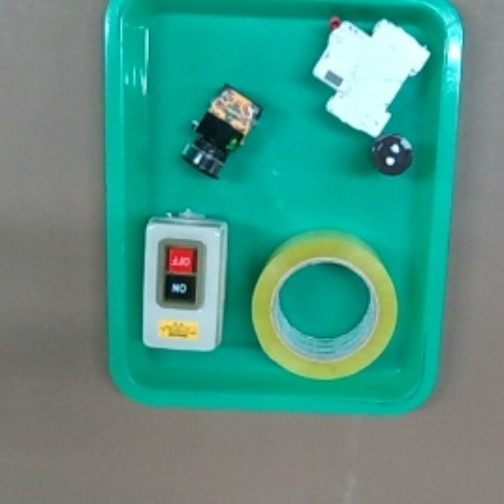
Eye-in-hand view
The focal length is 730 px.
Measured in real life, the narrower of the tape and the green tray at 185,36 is the tape.
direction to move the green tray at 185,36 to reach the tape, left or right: right
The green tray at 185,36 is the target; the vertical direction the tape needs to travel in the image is up.
